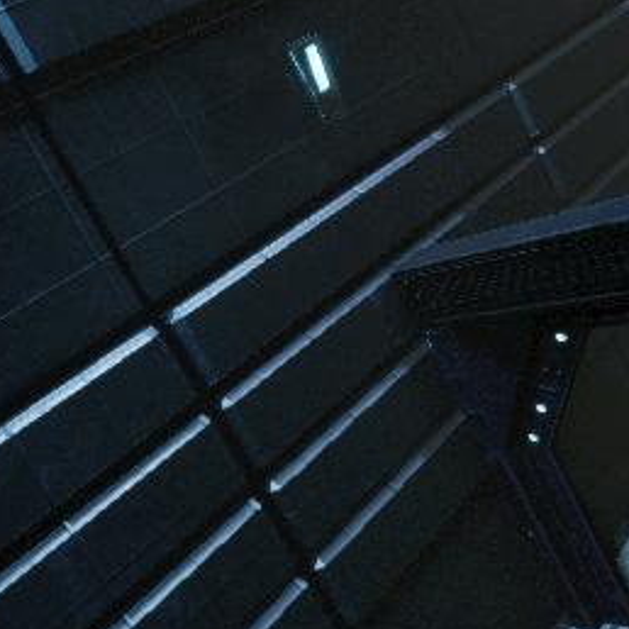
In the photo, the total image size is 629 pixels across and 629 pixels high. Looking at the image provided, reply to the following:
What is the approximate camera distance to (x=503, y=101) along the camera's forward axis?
404 inches

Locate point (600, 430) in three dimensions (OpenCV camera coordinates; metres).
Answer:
(3.81, 1.54, 11.02)

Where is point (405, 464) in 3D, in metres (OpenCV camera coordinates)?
(0.94, 1.60, 8.61)

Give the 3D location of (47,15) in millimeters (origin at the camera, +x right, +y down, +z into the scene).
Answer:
(-2348, -2617, 6541)

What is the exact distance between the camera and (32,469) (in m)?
6.05

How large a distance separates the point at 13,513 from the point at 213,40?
194 inches

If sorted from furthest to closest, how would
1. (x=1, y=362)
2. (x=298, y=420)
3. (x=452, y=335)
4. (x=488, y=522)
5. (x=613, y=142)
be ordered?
1. (x=613, y=142)
2. (x=488, y=522)
3. (x=452, y=335)
4. (x=298, y=420)
5. (x=1, y=362)

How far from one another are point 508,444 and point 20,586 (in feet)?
17.7

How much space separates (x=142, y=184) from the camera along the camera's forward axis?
7.16 meters

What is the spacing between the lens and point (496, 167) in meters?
10.1

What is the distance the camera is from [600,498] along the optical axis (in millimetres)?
10831

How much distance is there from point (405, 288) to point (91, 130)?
376cm

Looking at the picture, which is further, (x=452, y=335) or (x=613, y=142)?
(x=613, y=142)

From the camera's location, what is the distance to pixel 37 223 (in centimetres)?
650

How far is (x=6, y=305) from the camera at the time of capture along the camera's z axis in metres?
6.26

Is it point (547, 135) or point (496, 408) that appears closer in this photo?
point (496, 408)

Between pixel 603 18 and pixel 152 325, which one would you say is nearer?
pixel 152 325

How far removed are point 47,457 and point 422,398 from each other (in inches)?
167

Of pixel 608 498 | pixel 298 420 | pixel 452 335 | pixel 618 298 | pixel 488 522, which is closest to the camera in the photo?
pixel 618 298

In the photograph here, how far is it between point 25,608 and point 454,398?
5108mm

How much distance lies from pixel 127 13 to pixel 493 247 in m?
4.07

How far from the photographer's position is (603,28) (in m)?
11.9

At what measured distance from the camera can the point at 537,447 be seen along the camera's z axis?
8898 mm
